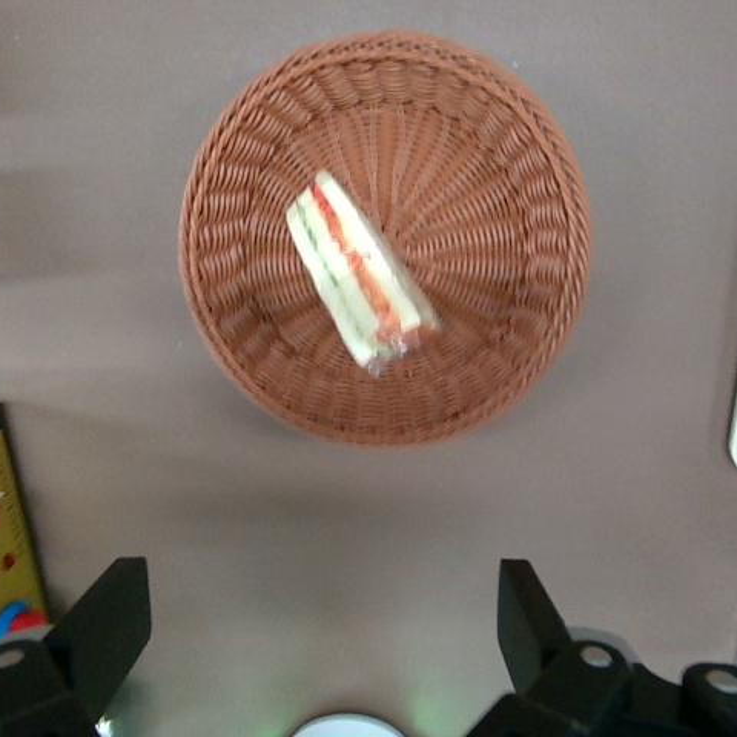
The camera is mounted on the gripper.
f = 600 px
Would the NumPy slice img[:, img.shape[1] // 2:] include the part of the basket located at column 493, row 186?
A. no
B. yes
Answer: B
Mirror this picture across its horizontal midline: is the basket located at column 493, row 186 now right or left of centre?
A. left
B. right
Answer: B
